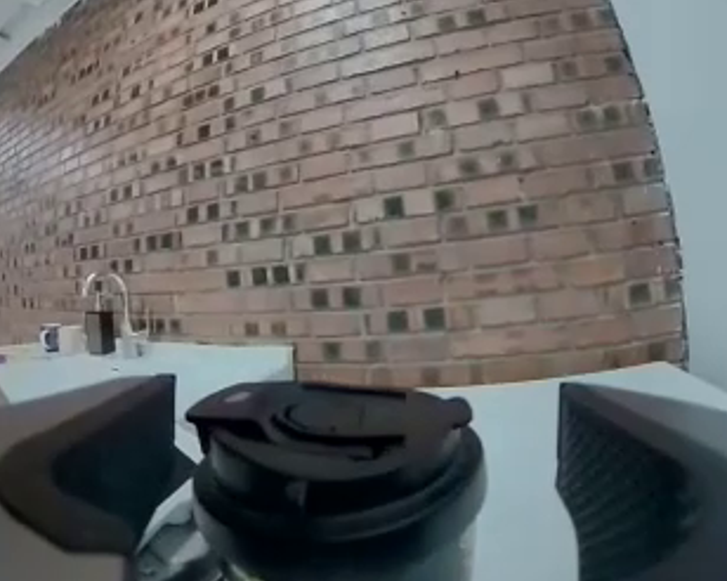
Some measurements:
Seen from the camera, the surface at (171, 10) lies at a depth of 36.3 inches.
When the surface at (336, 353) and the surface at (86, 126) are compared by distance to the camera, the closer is the surface at (336, 353).
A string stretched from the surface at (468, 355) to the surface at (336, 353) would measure 11.2 inches.
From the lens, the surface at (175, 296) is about 37.2 inches away.
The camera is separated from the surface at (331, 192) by 30.8 inches.
